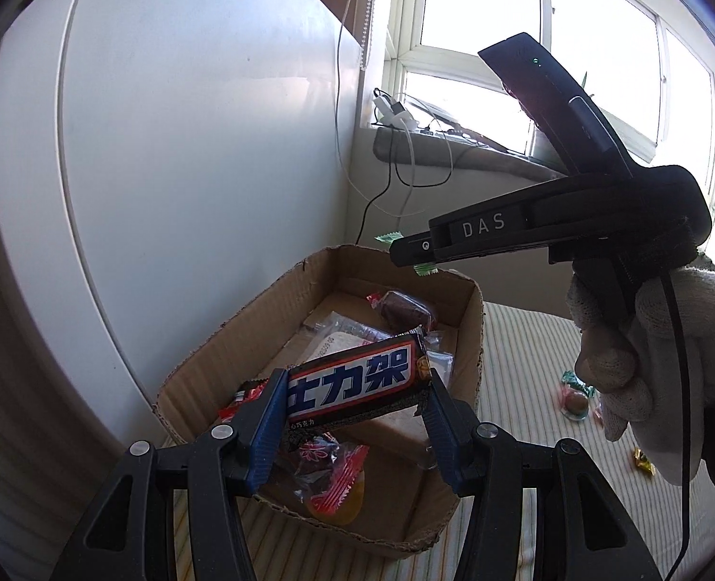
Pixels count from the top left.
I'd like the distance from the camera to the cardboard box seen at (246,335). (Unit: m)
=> 0.213 m.
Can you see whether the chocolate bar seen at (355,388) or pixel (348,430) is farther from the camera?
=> Pixel (348,430).
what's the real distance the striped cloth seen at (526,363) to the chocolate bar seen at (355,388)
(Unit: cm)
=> 25.4 cm.
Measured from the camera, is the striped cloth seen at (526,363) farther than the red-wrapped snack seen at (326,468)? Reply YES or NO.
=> YES.
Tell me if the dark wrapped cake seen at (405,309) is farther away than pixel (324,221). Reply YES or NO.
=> NO.
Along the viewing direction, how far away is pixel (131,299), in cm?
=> 13.5 cm.
